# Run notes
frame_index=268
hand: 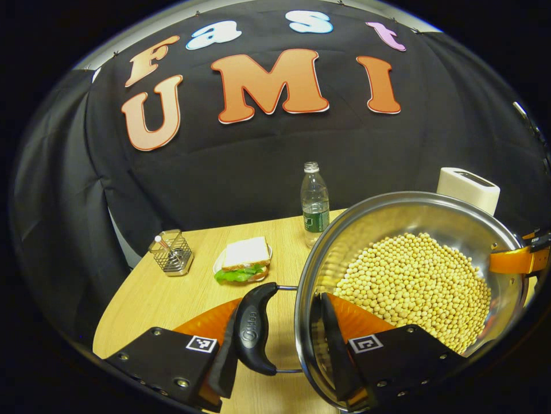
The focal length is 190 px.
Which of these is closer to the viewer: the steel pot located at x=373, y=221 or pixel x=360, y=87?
The steel pot located at x=373, y=221.
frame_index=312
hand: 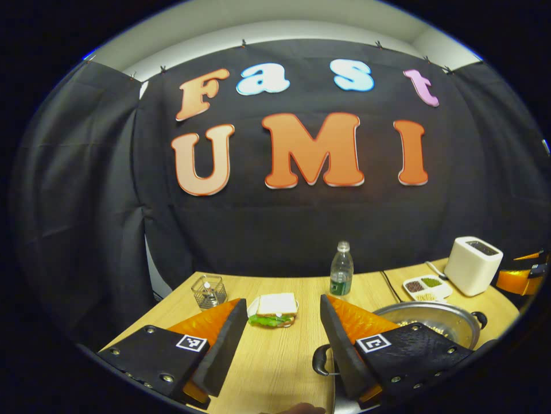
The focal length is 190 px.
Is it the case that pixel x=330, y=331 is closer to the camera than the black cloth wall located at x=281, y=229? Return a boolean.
True
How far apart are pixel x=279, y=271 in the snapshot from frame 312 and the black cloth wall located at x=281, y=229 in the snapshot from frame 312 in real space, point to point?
21.3 centimetres.
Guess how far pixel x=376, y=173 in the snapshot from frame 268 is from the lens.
60.8 centimetres.
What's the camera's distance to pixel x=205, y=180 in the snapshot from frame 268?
61.6 centimetres.
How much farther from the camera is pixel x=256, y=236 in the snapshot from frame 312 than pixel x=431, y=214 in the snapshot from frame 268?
53.8 centimetres.
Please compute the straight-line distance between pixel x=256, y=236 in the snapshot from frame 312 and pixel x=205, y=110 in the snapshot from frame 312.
62.5 centimetres.
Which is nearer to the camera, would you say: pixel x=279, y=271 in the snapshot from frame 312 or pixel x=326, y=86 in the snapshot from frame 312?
Pixel x=326, y=86 in the snapshot from frame 312.
